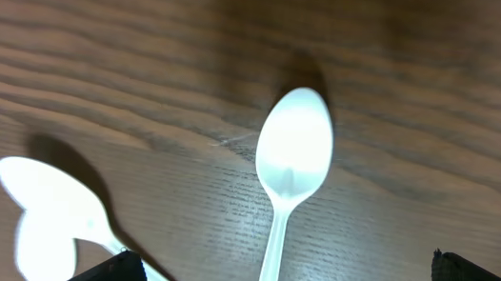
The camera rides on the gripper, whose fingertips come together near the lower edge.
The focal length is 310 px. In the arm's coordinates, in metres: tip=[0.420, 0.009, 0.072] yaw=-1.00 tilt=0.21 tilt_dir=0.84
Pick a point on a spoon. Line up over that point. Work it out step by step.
Spoon: pixel (295, 138)
Where the gripper would land: (290, 190)
Error right in the picture ≈ 0.002 m
Error up in the picture ≈ 0.029 m
Picture right, in the arm's axes = (cos(yaw), sin(yaw)) = (cos(-1.00), sin(-1.00)) = (0.540, -0.841)
Picture up, in the arm's axes = (-sin(yaw), cos(yaw)) = (0.841, 0.540)
Move = error right × picture right + error up × picture up = 0.002 × (0.540, -0.841) + 0.029 × (0.841, 0.540) = (0.025, 0.014) m
Target = tip + move = (0.420, 0.009) + (0.025, 0.014) = (0.445, 0.023) m
Distance to move = √(0.025² + 0.014²) = 0.029 m
Lined up already (within 0.02 m)? 0.029 ≥ 0.02, so no
